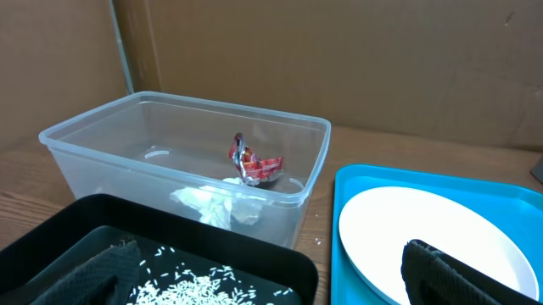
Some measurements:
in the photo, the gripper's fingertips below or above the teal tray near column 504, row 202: below
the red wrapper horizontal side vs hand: left
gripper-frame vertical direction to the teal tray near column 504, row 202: down
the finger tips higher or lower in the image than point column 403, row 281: higher
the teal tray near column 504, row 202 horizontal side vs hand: right
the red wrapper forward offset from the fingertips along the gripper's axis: 228 mm
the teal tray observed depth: 393 mm
